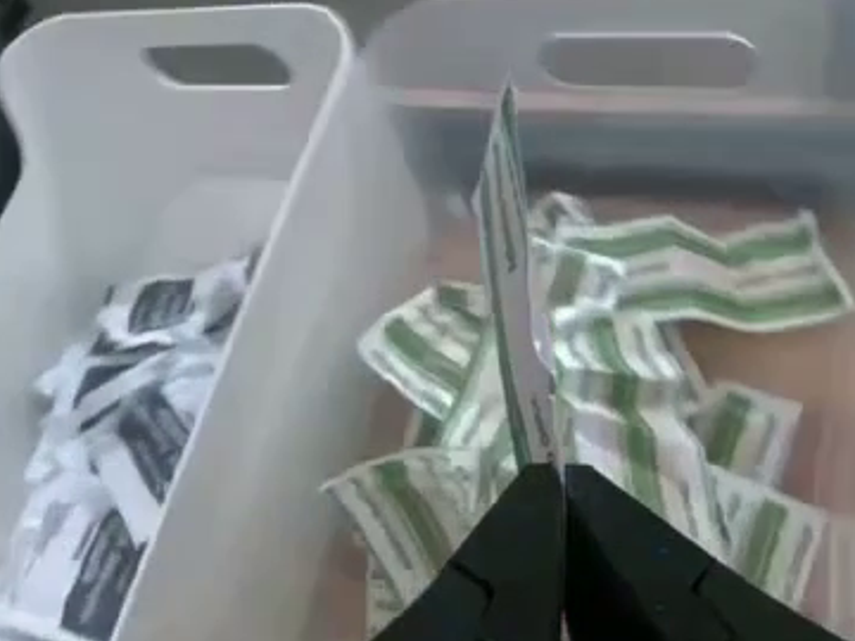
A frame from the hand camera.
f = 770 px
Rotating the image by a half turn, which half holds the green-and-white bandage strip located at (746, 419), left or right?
left

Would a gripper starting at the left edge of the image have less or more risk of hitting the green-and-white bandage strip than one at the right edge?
less

